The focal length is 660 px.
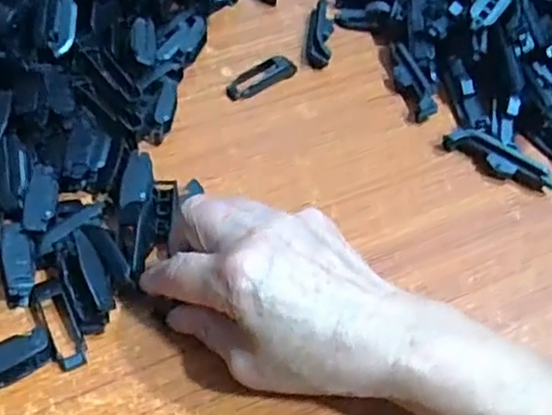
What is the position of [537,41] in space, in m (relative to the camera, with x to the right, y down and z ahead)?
(0.191, -0.121, 0.490)

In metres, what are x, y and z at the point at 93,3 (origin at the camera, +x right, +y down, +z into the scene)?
(-0.131, -0.146, 0.475)

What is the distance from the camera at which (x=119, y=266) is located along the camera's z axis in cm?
36.9

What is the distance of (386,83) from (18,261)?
11.36 inches

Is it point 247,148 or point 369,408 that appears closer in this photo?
point 369,408

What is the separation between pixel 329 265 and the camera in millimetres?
313

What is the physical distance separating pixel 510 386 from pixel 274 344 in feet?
0.340

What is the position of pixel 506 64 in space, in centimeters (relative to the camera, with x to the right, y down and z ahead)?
(16.1, -10.0, 46.8)

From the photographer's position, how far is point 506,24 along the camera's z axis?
476 millimetres

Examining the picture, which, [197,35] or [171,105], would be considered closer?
[171,105]

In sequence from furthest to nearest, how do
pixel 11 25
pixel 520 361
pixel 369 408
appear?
pixel 11 25 → pixel 369 408 → pixel 520 361

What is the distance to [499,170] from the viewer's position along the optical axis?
0.439 m

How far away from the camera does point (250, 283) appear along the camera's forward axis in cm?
29.5

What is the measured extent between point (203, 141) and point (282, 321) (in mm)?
192

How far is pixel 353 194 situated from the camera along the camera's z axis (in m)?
0.433

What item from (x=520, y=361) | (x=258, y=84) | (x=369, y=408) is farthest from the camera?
(x=258, y=84)

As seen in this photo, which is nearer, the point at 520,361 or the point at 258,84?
the point at 520,361

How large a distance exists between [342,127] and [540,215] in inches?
5.64

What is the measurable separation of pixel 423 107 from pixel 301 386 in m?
0.241

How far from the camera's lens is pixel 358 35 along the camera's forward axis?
1.734ft

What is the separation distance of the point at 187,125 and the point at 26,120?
0.352 ft

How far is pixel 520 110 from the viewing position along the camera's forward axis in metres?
0.464

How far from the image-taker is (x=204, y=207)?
0.333 meters
